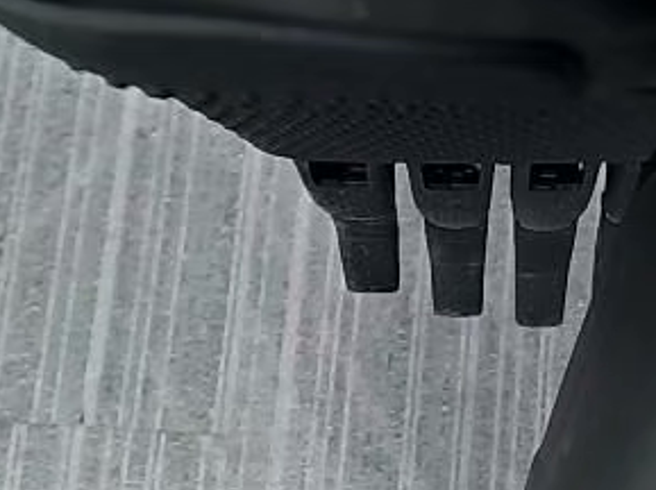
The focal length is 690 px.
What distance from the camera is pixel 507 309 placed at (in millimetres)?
577

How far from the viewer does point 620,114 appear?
0.062m

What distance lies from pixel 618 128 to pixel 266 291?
22.15 inches

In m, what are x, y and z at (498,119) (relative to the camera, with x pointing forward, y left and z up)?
(0.068, -0.017, 0.013)

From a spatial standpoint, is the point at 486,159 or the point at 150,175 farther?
the point at 150,175

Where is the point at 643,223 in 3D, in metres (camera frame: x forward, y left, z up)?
(0.061, -0.029, 0.002)

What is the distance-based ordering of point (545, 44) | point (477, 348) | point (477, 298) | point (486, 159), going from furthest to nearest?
1. point (477, 348)
2. point (477, 298)
3. point (486, 159)
4. point (545, 44)

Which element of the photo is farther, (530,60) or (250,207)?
(250,207)

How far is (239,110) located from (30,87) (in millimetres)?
670

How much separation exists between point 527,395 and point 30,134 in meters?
0.478

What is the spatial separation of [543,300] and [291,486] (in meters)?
0.461

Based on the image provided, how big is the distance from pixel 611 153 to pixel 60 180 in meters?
0.650

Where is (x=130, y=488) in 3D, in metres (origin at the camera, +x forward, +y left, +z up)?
(0.601, 0.154, -0.198)

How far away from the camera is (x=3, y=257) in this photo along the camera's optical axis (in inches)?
26.07

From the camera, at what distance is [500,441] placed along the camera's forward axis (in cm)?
55.4

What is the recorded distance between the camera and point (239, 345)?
0.613 metres

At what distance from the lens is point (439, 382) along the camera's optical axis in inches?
22.64

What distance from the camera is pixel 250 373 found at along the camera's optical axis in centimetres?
60.6

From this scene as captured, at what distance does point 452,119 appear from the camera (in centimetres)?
7.1

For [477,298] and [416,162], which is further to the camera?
[477,298]

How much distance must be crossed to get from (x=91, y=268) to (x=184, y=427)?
0.155 meters

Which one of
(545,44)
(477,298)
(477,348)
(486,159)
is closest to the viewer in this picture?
(545,44)

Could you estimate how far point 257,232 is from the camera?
633 mm
